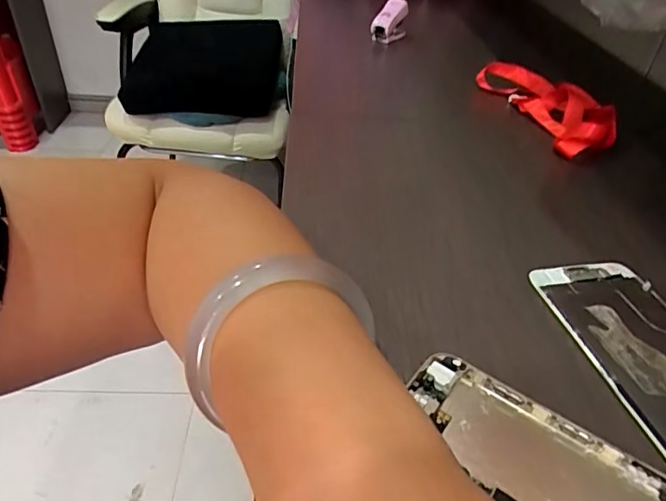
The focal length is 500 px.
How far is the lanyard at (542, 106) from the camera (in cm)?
45.4
